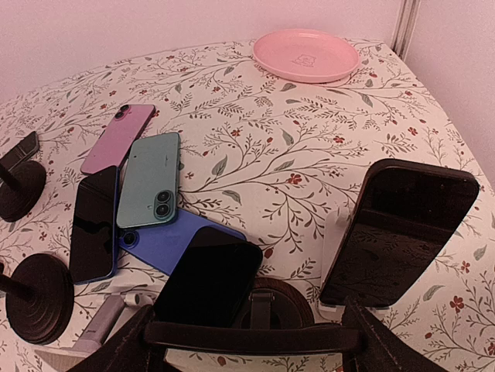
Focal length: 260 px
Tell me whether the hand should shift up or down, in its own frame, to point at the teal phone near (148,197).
down

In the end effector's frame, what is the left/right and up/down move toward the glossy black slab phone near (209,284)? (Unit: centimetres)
3.6 centimetres to the left / 8.7 centimetres down

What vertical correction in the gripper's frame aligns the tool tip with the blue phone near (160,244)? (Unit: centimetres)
7.7 centimetres down

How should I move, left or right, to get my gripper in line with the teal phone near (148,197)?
left

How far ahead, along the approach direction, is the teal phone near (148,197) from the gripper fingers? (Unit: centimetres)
around 18.5 centimetres

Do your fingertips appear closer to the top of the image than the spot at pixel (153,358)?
yes

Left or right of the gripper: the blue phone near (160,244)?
left

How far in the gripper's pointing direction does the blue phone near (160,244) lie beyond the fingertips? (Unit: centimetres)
around 14.3 centimetres

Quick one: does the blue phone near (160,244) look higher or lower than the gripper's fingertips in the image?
higher

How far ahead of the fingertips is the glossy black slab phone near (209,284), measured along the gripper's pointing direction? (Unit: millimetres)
around 100 millimetres

